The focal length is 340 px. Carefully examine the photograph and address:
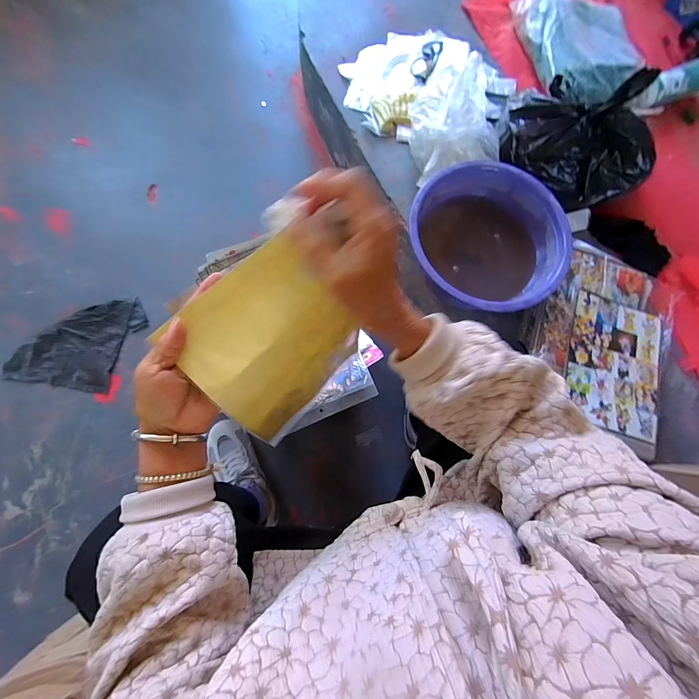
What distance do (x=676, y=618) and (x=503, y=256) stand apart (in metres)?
0.627

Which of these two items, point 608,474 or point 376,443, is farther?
point 376,443

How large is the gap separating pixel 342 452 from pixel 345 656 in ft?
1.841

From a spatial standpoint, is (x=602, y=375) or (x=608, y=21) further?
(x=608, y=21)

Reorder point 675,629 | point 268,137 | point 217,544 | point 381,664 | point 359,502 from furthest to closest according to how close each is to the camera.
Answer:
point 268,137 → point 359,502 → point 217,544 → point 381,664 → point 675,629

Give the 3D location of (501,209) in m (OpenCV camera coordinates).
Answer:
(0.296, -0.273, 0.657)

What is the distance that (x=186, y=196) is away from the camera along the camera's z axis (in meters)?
0.935

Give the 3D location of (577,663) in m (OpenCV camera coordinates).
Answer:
(0.091, 0.126, 0.135)

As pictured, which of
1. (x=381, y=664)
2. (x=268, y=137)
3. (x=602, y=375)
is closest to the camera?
(x=381, y=664)

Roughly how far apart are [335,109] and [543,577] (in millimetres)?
913

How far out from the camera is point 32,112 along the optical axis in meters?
0.934

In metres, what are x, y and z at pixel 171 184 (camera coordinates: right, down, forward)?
(-0.492, -0.458, 0.933)

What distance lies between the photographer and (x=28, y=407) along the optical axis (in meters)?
0.743

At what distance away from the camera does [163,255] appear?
2.903ft

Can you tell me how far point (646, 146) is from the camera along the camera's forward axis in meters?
0.637

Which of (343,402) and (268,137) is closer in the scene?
(343,402)

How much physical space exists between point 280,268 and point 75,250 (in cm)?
84.9

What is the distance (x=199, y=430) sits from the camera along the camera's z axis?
311 millimetres

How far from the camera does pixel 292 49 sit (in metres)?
1.033

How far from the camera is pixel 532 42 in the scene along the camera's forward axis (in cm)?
79.6

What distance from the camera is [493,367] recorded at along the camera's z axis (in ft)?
0.873

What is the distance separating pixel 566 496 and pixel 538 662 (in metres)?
0.121

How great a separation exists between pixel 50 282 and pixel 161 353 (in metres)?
0.822
